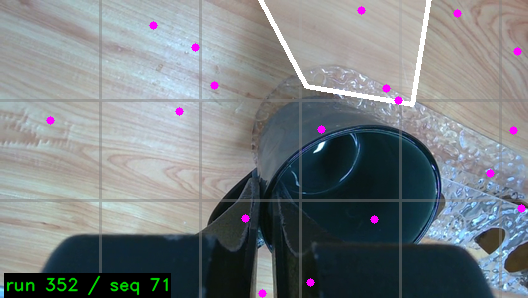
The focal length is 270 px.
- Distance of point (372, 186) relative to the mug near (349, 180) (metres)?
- 0.025 m
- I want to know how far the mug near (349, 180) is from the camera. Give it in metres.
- 0.210 m
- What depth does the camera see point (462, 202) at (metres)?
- 0.179 m
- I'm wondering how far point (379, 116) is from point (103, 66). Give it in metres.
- 0.210 m
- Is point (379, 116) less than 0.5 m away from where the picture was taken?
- yes
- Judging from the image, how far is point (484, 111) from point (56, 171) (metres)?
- 0.361 m
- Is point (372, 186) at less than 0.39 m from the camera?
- yes
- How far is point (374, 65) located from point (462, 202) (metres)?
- 0.115 m
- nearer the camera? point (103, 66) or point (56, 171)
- point (103, 66)
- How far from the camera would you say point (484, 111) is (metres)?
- 0.235 m
